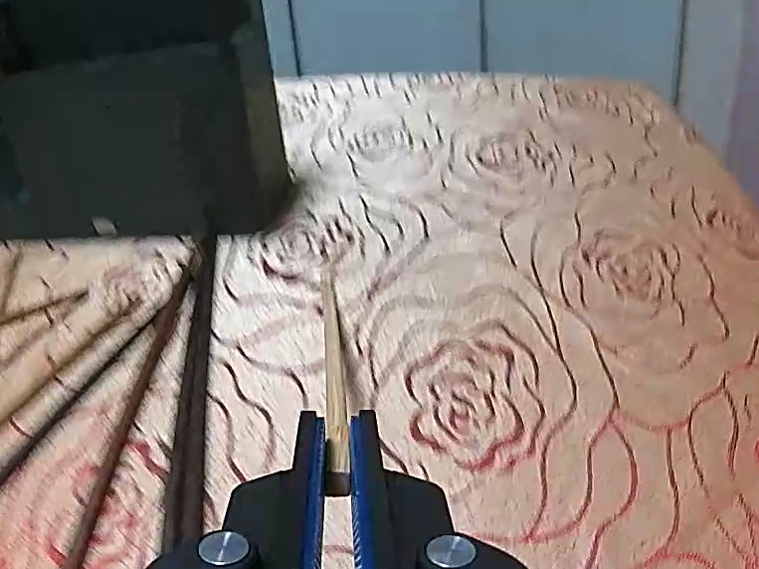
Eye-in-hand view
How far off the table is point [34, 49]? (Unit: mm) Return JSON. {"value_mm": 123}
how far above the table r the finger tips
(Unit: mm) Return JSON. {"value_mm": 73}
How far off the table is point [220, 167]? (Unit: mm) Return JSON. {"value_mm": 45}
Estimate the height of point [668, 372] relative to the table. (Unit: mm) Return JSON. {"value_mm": 0}
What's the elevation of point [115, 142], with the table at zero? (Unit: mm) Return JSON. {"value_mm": 66}
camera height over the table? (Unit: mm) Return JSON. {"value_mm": 178}
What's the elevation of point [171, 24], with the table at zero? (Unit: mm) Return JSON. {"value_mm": 121}
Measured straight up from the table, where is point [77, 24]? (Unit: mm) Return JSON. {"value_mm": 132}
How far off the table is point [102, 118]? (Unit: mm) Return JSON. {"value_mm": 82}
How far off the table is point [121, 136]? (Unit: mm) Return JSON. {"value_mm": 69}
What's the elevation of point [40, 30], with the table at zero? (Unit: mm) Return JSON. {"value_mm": 134}
